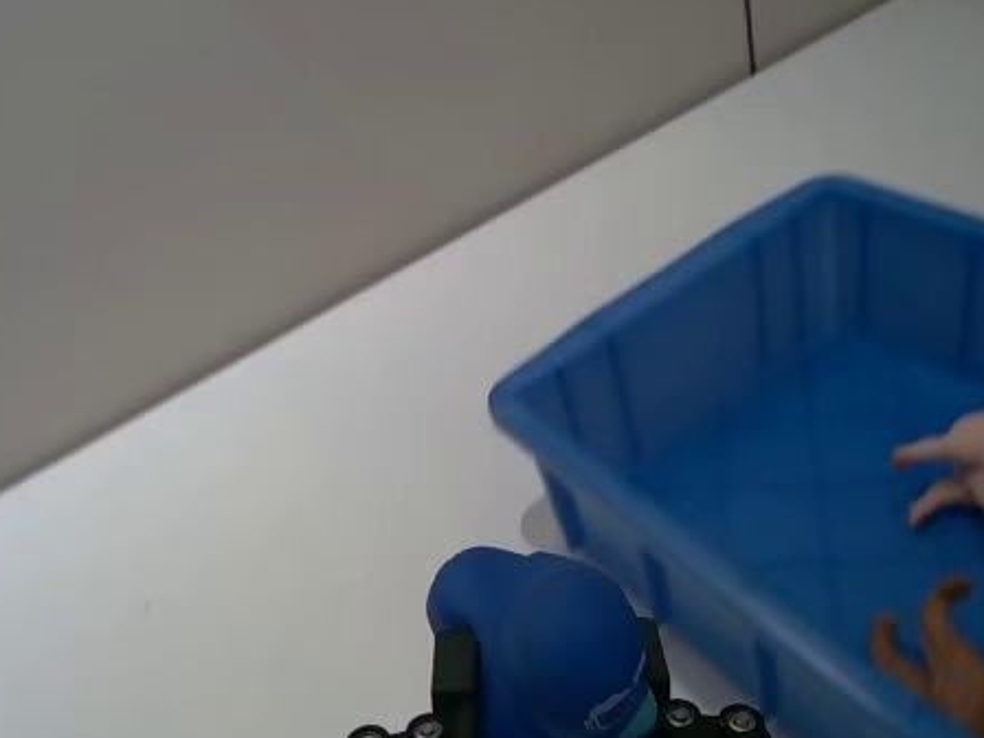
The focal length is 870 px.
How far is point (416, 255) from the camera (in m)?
0.523
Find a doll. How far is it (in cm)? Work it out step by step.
Pixel: (543, 662)
Edges: (481, 683), (639, 624)
Size in pixels = sqrt((639 - 481)^2 + (683 - 624)^2) = 169 px
True size ≈ 3.2 cm
Distance from the camera = focal length * true size / size in pixels = 870 * 3.2 / 169 = 16.5 cm
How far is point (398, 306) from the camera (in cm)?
47.9
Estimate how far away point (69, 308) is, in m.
0.426
